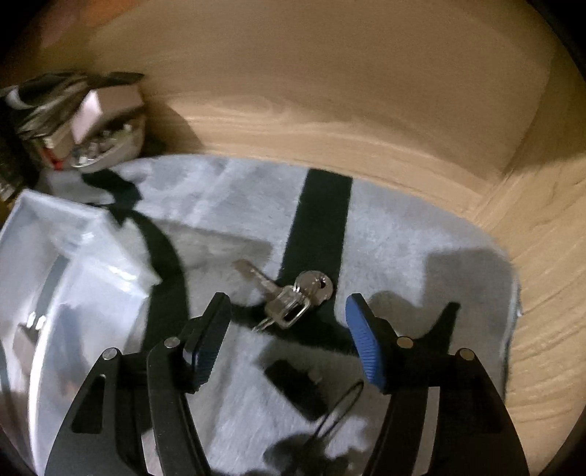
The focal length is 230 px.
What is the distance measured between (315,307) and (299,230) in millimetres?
59

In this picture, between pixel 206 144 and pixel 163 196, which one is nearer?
pixel 163 196

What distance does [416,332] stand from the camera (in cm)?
13.1

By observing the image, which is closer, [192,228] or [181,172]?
[192,228]

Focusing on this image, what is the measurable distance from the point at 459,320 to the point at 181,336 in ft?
0.61

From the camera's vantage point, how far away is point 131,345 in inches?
4.56

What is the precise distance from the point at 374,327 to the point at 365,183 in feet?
0.47

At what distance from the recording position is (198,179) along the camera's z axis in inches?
7.63

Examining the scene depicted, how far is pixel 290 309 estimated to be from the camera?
0.14 meters

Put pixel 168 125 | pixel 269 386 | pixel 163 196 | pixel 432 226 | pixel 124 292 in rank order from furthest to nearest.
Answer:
pixel 168 125 → pixel 163 196 → pixel 432 226 → pixel 124 292 → pixel 269 386

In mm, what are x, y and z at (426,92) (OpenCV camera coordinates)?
(123, -134, 137)

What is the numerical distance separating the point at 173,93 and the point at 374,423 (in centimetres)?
34.9

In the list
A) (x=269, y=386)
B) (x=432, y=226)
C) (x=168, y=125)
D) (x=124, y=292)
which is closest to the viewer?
(x=269, y=386)

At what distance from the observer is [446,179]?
19.8 centimetres

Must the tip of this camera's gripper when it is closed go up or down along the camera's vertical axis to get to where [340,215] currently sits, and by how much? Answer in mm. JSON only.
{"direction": "up", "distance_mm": 59}

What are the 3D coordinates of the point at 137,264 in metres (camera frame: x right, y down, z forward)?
(-0.094, 0.013, 0.120)

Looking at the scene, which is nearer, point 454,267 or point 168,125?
point 454,267

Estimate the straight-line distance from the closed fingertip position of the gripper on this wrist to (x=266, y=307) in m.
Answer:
0.02

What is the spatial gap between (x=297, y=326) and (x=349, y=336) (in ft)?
0.11

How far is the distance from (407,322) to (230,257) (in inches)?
5.27

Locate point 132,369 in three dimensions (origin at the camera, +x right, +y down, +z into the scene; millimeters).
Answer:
(-58, 47, 60)

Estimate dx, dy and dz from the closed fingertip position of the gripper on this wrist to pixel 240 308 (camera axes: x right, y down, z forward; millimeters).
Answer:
(-31, 5, 9)

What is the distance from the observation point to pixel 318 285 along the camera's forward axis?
0.15m

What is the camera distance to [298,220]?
17.3cm

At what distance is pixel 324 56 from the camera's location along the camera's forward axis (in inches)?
5.57

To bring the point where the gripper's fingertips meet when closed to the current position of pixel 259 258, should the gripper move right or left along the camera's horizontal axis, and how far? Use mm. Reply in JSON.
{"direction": "left", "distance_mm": 21}

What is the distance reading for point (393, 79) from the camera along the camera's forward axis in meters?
0.14
